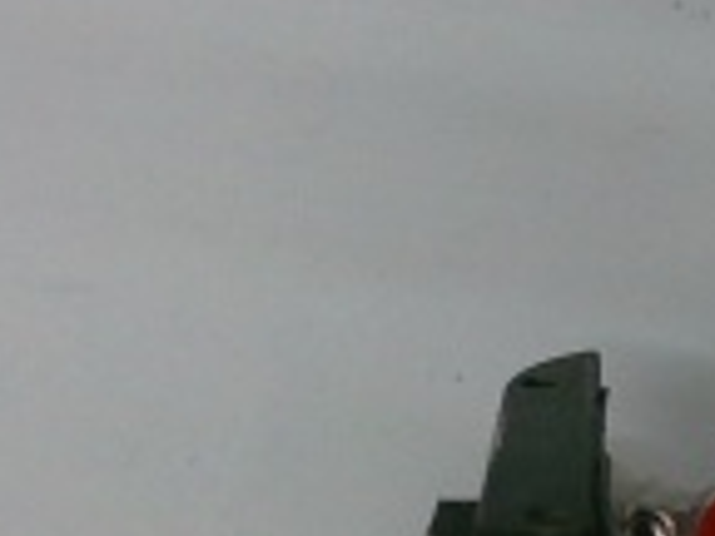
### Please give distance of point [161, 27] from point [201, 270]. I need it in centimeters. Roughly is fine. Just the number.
4

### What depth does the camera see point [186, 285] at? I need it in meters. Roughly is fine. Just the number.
0.14

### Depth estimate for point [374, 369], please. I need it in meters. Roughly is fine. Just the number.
0.13

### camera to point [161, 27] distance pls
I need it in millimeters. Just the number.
155

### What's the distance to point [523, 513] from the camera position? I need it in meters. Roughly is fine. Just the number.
0.07

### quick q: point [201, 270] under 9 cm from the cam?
No

